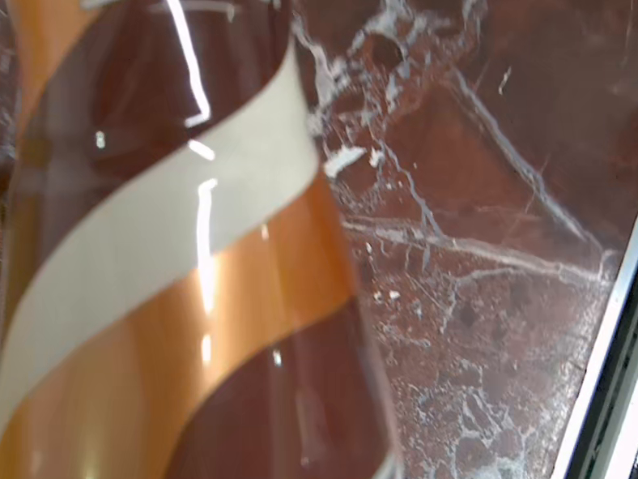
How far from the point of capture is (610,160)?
0.332 metres

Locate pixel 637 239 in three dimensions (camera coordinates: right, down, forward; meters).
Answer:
(0.160, -0.003, 0.323)

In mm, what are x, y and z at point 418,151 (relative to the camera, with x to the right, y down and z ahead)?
(54, -50, 332)

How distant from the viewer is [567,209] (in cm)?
32.6

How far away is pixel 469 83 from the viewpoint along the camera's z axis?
0.342 m

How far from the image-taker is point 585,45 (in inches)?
13.65

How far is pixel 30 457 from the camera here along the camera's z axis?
54 mm

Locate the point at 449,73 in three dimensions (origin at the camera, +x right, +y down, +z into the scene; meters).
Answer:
(0.075, -0.095, 0.344)

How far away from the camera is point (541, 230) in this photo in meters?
0.323

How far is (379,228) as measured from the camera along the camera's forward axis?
323mm

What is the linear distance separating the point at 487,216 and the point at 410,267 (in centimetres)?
5.0

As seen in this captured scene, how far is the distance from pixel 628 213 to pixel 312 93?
0.180 m

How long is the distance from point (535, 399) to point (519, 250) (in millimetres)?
70

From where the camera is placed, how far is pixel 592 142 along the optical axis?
1.096 ft

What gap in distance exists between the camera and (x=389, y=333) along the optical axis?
0.310 meters
